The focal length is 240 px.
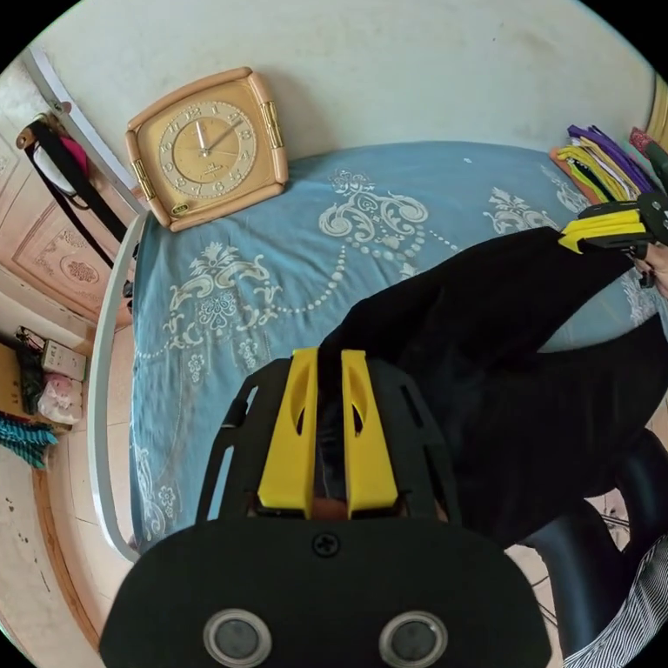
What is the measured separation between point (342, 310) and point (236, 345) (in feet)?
0.997

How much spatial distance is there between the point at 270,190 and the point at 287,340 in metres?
0.632

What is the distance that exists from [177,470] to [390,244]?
0.892 metres

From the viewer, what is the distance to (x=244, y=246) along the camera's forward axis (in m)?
0.785

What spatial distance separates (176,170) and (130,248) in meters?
0.360

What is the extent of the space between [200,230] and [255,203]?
9.66 inches

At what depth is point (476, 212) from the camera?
2.431 feet

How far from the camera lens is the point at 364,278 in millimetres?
679

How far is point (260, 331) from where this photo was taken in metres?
0.647

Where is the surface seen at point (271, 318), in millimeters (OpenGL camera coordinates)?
(-170, 44, -660)

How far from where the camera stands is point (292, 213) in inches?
32.33

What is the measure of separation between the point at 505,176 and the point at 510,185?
0.252 ft

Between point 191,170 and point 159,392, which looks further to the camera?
point 191,170

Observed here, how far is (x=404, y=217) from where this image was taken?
0.758 m

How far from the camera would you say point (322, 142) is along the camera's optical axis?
917 mm

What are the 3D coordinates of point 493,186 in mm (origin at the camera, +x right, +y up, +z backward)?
(657, 625, -793)

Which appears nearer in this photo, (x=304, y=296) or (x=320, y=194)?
(x=304, y=296)

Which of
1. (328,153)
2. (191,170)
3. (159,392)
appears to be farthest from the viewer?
(328,153)

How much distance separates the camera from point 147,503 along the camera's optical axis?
1.505 feet

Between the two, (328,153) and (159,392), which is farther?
(328,153)

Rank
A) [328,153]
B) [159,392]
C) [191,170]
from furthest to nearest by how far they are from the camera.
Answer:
[328,153] > [191,170] > [159,392]

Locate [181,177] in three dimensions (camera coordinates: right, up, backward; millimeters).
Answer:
(-600, 647, -760)

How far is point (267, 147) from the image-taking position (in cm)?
76.4
